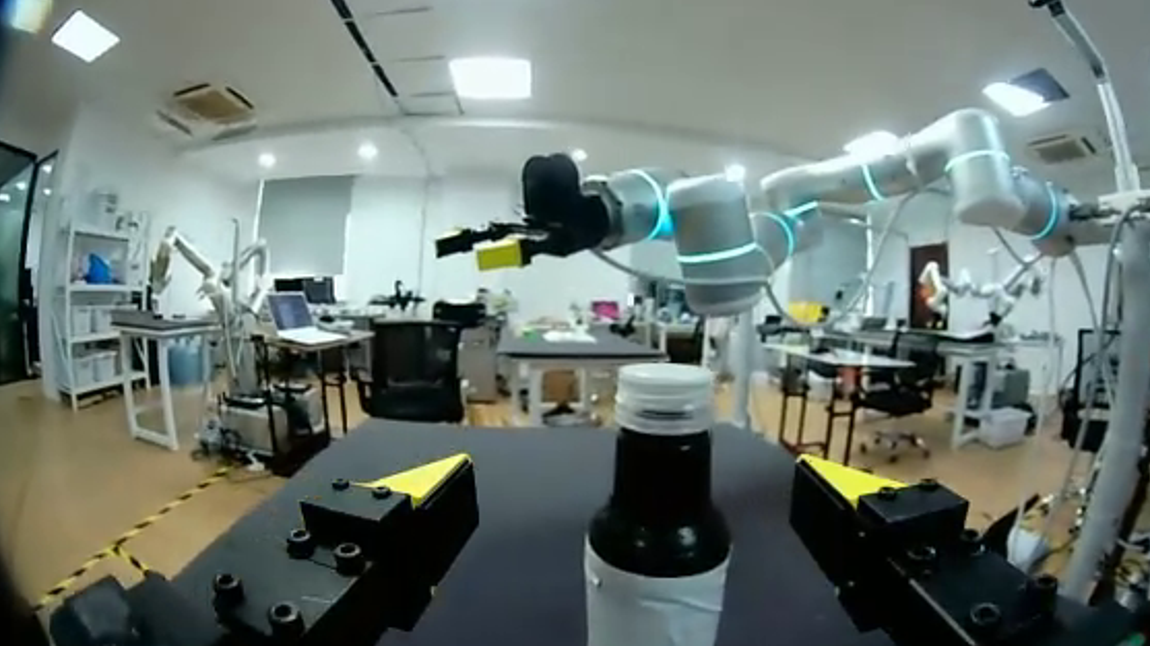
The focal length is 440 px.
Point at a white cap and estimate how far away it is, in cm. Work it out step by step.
Pixel: (663, 399)
Edge pixels: (616, 399), (713, 399)
Apparent span = 713 - 616 = 97 px
Physical span ≈ 3.5 cm
Depth = focal length * physical span / apparent span = 440 * 3.5 / 97 = 15.9 cm
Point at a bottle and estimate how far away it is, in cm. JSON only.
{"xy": [659, 539], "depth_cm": 13.6}
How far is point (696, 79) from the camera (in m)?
2.199
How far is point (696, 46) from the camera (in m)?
1.895
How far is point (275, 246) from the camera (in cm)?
302.7
